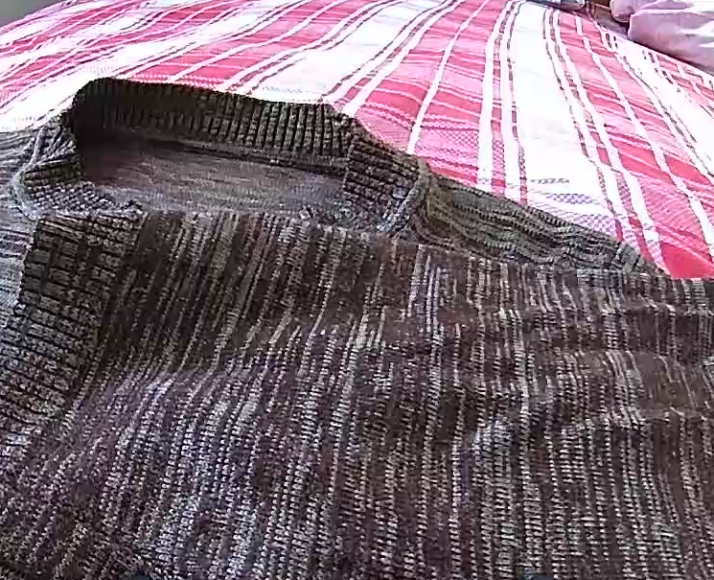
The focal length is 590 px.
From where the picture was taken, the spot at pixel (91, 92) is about 9.7 inches away.
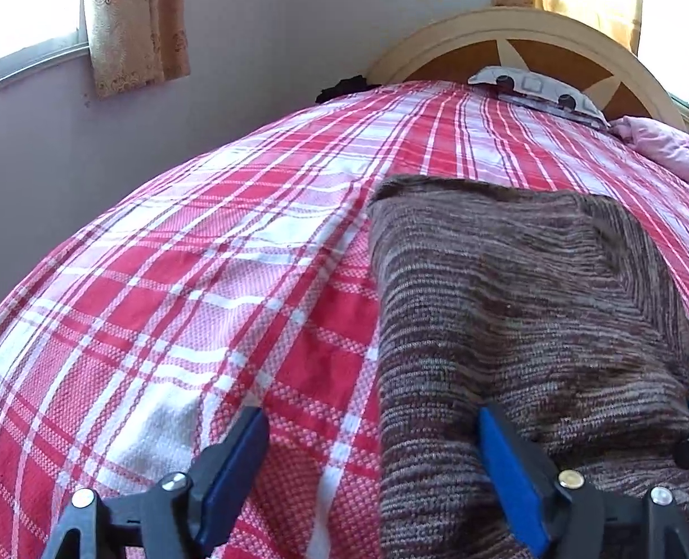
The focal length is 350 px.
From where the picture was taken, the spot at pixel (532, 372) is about 4.1 inches away.
